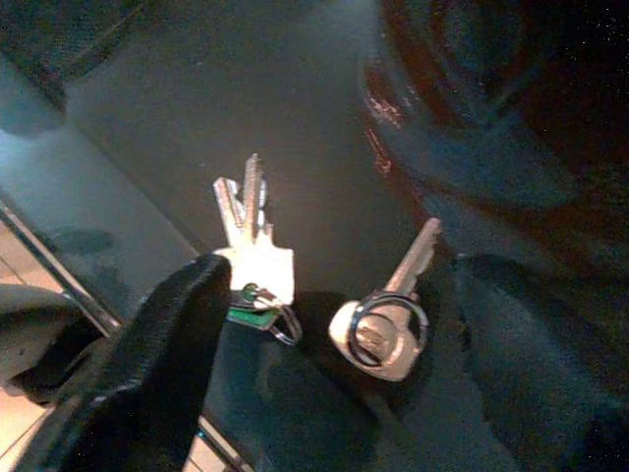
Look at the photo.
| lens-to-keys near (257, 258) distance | 11.3 cm |
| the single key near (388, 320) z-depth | 10.4 cm |
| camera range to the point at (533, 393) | 7.0 cm |
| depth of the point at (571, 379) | 6.3 cm |
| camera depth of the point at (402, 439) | 11.0 cm |
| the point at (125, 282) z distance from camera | 13.5 cm |
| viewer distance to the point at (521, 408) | 7.2 cm |
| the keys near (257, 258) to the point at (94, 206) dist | 7.2 cm |
